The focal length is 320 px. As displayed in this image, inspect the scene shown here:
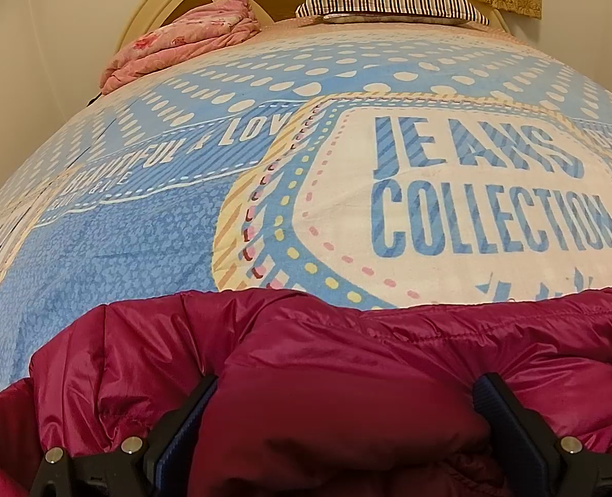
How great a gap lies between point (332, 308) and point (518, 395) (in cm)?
6.9

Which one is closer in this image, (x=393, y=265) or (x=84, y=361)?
(x=84, y=361)

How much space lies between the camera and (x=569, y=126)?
0.228 meters

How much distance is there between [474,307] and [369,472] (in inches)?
2.59

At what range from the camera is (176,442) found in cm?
6.5

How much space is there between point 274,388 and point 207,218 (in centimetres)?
12.8

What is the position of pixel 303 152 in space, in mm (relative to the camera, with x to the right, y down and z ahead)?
(-3, -65, 210)

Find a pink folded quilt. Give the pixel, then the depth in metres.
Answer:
(180, 41), 0.807 metres

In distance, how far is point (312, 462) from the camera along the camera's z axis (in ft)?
0.193

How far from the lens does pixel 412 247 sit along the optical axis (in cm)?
14.3

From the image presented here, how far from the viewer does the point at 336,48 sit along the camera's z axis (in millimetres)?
495

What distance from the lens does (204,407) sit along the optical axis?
3.11 inches

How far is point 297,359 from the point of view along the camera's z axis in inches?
3.13

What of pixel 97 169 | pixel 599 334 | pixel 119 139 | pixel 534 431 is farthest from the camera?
pixel 119 139

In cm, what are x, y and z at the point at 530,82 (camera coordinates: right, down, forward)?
(30.5, -25.4, 32.6)

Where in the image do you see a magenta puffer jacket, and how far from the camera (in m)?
[345, 397], 0.068 m

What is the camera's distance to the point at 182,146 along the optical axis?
268 millimetres

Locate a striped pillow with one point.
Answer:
(392, 2)

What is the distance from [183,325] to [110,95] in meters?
1.041

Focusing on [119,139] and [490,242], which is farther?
[119,139]
